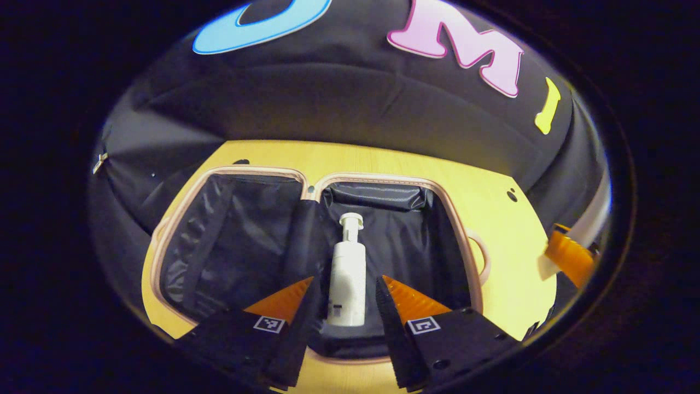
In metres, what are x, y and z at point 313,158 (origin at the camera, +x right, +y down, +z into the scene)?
(-0.091, -0.118, 0.432)

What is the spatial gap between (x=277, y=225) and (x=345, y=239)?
0.337ft

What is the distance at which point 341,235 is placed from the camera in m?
0.282

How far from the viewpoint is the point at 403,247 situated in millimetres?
277

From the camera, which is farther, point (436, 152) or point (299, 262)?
point (436, 152)

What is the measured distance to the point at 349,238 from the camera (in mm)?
253

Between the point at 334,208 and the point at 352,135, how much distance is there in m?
0.239

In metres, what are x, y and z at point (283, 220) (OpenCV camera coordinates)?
(-0.096, 0.035, 0.241)

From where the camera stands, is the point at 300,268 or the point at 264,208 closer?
the point at 300,268

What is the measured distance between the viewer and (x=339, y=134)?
0.426 meters

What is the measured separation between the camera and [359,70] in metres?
0.245

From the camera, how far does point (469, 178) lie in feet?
1.554

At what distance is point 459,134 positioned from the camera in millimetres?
372

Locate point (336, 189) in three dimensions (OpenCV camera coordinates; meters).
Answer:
(-0.023, -0.020, 0.302)

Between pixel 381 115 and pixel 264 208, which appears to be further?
pixel 381 115

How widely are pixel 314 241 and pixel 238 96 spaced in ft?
1.311

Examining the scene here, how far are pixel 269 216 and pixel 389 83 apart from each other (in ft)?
1.161

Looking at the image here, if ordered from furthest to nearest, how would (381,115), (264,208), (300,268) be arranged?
1. (381,115)
2. (264,208)
3. (300,268)

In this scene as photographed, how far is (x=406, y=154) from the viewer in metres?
0.484

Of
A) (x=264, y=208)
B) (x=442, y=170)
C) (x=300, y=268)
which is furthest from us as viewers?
(x=442, y=170)

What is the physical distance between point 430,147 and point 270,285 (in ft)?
1.699

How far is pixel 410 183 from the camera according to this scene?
1.029ft

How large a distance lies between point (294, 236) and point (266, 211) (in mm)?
78
